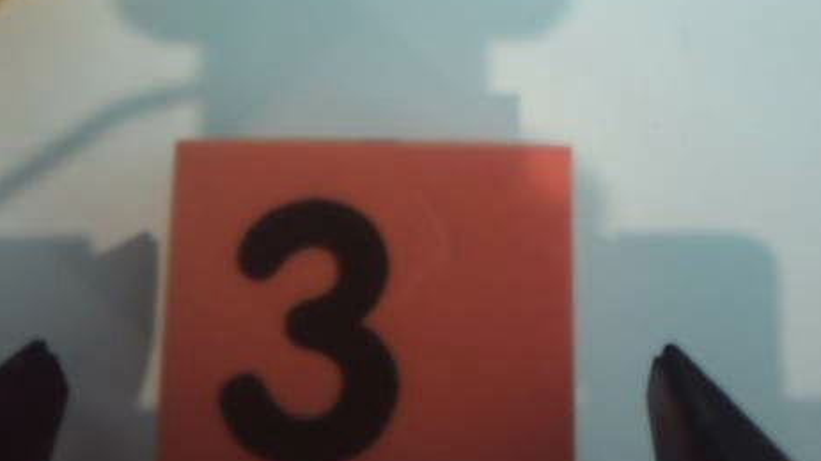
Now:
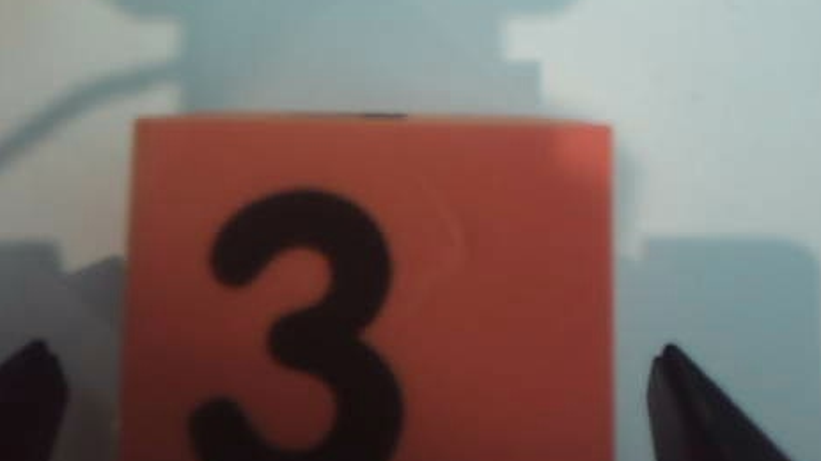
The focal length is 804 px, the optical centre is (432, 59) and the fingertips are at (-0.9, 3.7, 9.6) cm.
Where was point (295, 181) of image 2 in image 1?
[307, 193]
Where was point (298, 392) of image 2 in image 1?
[311, 368]
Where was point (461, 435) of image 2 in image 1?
[448, 405]
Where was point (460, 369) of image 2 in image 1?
[446, 349]
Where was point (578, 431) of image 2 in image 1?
[545, 401]
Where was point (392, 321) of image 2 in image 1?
[389, 310]
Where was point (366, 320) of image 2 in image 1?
[367, 309]
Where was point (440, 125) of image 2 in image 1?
[429, 144]
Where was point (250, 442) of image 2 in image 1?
[270, 410]
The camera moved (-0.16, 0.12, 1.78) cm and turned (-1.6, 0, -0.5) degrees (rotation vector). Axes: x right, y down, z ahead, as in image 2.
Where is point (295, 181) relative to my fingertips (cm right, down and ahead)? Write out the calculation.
Match in image 1: (307, 193)
Lens distortion: small
Without the rotation = (307, 193) rotated by (1.6, 0, 0.5) degrees = (306, 169)
Parallax in y = 169 - 181 = -12 px
Pixels from centre = 169 - 59 = 110 px
Depth = (focal length * move down - pixels from centre * move ahead) / parallax = (804 * 0.12 - 110 * 1.78) / (-12) = (96.48 - 195.8) / (-12) = -99.32 / (-12) = 8.3 cm
Right of the camera = (x - centre x) * depth / focal length = (295 - 432) * 8.3 / 804 = -1.4 cm
Down from the camera = (y - centre y) * depth / focal length = (181 - 59) * 8.3 / 804 = 1.3 cm
Offset = (right, down, depth) - fingertips = (-1.4, 1.3, 8.3) - (-0.9, 3.7, 9.6) = (-0.5, -2.4, -1.3) cm
Between the fingers? no
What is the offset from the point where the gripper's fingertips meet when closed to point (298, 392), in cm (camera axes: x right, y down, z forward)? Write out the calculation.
Match in image 1: (311, 368)
Lens distortion: small
Without the rotation = (311, 368) rotated by (1.6, 0, 0.5) degrees = (310, 341)
Parallax in y = 341 - 392 = -51 px
Pixels from centre = 341 - 59 = 282 px
Depth = (focal length * move down - pixels from centre * move ahead) / parallax = (804 * 0.12 - 282 * 1.78) / (-51) = (96.48 - 501.96) / (-51) = -405.48 / (-51) = 8.0 cm
Right of the camera = (x - centre x) * depth / focal length = (298 - 432) * 8.0 / 804 = -1.3 cm
Down from the camera = (y - centre y) * depth / focal length = (392 - 59) * 8.0 / 804 = 3.3 cm
Offset = (right, down, depth) - fingertips = (-1.3, 3.3, 8.0) - (-0.9, 3.7, 9.6) = (-0.4, -0.4, -1.6) cm
Between the fingers? maybe
